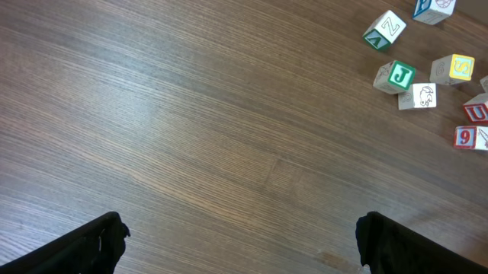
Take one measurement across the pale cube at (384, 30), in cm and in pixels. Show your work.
True size ≈ 3.4 cm
Opposite edges: (375, 21), (394, 40)
Apparent size = sqrt((394 - 375)^2 + (40 - 21)^2) = 27 px
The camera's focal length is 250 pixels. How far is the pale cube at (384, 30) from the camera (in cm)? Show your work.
Depth = focal length * true size / apparent size = 250 * 3.4 / 27 = 31.5 cm
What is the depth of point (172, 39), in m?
0.314
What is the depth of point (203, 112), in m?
0.317
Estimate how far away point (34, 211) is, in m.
0.302
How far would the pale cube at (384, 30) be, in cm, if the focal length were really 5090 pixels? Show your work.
Depth = focal length * true size / apparent size = 5090 * 3.4 / 27 = 641.0 cm
